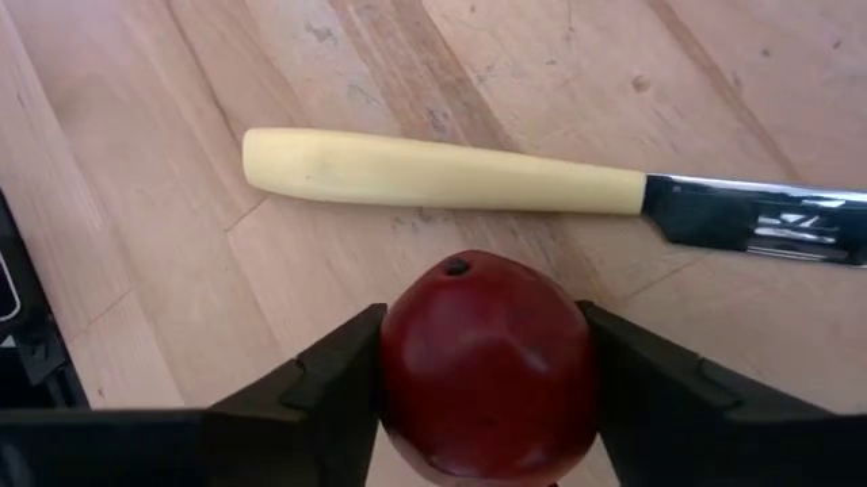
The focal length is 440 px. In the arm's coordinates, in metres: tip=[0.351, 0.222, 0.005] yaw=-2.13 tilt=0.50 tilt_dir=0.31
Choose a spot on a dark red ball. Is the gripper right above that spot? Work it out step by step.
Dark red ball: at (489, 359)
Going straight down, the gripper lands at: (477, 320)
Gap right in the image ≈ 0.013 m
Gap up in the image ≈ 0.001 m
Image right, in the arm's axes = (cos(yaw), sin(yaw)) = (cos(-2.13), sin(-2.13)) = (-0.531, -0.848)
Image up, in the arm's axes = (-sin(yaw), cos(yaw)) = (0.848, -0.531)
Move = gap right · image right + gap up · image up = 0.013 · (-0.531, -0.848) + 0.001 · (0.848, -0.531) = (-0.006, -0.012) m
New position = tip + move = (0.351, 0.222) + (-0.006, -0.012) = (0.345, 0.210) m
Distance to move = √((-0.006)² + (-0.012)²) = 0.013 m
Lined up (within 0.02 m)? 0.013 < 0.02, so yes
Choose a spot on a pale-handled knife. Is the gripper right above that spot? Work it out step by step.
Pale-handled knife: at (434, 171)
Going straight down, the gripper lands at: (477, 320)
Gap right in the image ≈ -0.010 m
Gap up in the image ≈ 0.037 m
Image right, in the arm's axes = (cos(yaw), sin(yaw)) = (cos(-2.13), sin(-2.13)) = (-0.531, -0.848)
Image up, in the arm's axes = (-sin(yaw), cos(yaw)) = (0.848, -0.531)
Move = gap right · image right + gap up · image up = -0.010 · (-0.531, -0.848) + 0.037 · (0.848, -0.531) = (0.037, -0.011) m
New position = tip + move = (0.351, 0.222) + (0.037, -0.011) = (0.388, 0.211) m
Distance to move = √(0.037² + (-0.011)²) = 0.039 m
Lined up (within 0.02 m)? 0.039 ≥ 0.02, so no
